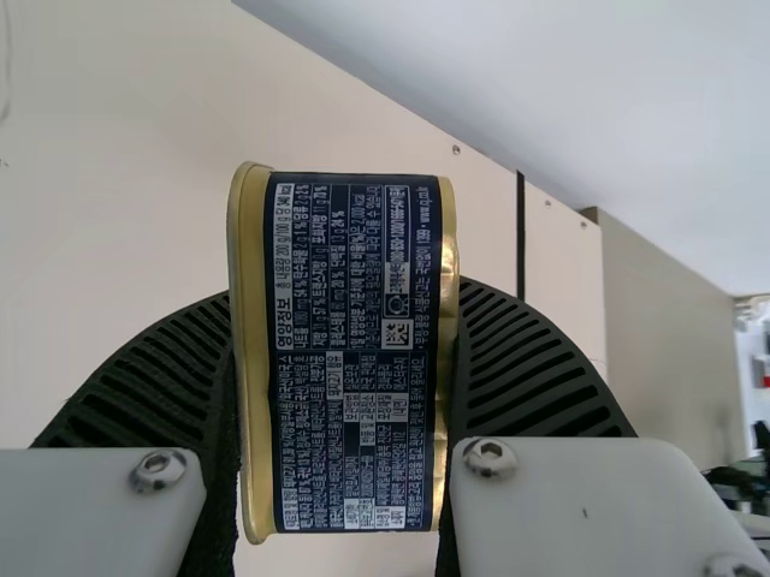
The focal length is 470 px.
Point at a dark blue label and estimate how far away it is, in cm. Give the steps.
Position in the image: (351, 239)
Edge pixels: (352, 174), (352, 530)
Apparent span = 530 − 174 = 356 px
True span ≈ 8.2 cm
Distance = focal length × true span / apparent span = 470 × 8.2 / 356 = 10.8 cm
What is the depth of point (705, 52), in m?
0.55
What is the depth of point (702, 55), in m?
0.56
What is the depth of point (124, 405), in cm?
8.3
